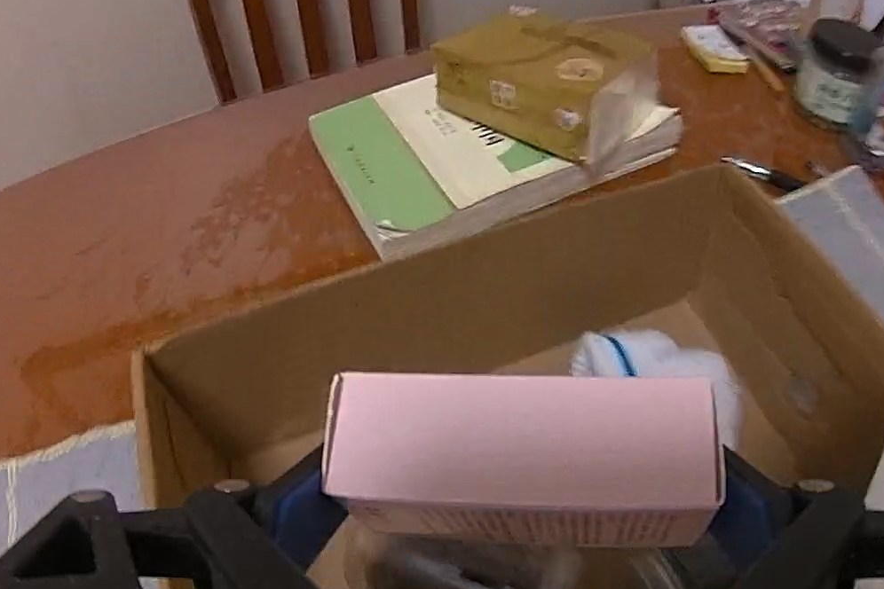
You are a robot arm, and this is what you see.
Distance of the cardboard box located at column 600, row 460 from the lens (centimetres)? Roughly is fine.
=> Approximately 12 cm.
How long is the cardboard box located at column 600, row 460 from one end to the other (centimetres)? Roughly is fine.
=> About 8 cm.
